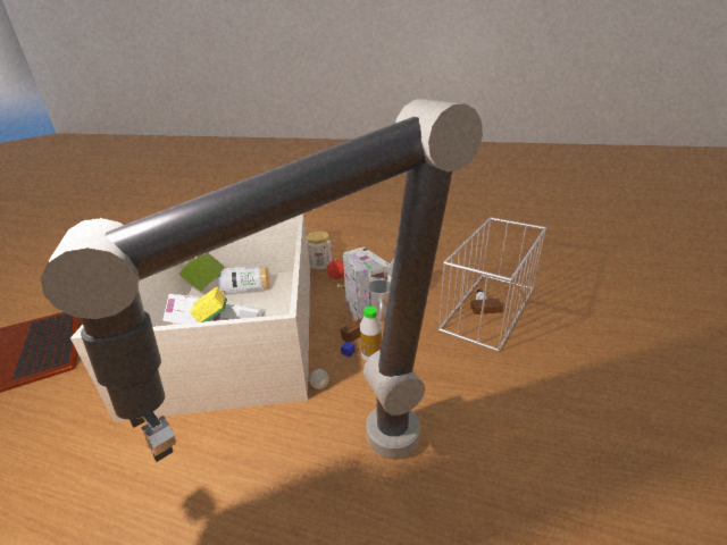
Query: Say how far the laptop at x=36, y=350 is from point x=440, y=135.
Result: I'd say 44.6 inches.
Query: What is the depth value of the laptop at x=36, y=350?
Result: The laptop at x=36, y=350 sits about 38.4 inches away.
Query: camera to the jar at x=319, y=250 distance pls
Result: Estimated at 50.7 inches.
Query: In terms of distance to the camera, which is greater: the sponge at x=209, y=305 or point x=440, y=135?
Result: The sponge at x=209, y=305 is the more distant one.
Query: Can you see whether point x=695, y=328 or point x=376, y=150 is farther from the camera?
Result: It would be point x=695, y=328.
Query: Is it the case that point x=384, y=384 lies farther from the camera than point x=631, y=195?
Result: Nope.
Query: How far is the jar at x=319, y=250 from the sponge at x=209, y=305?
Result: About 21.8 inches apart.
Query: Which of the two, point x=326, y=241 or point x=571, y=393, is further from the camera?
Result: That would be point x=326, y=241.
